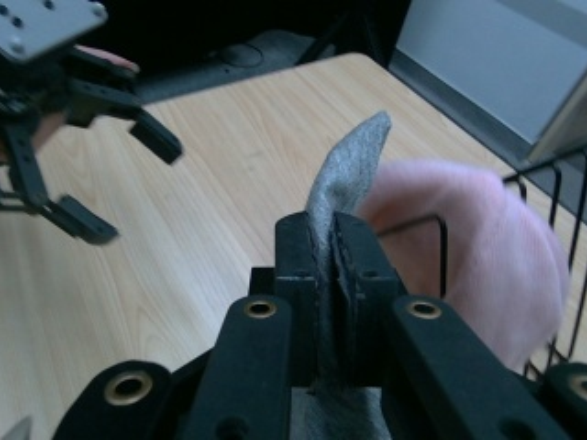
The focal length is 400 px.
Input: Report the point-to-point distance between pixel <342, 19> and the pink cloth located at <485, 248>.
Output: 149.1 cm
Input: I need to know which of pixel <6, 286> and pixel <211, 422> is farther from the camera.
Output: pixel <6, 286>
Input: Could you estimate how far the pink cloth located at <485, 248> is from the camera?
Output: 18.9 cm
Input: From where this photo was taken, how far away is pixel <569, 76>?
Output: 124.0 cm
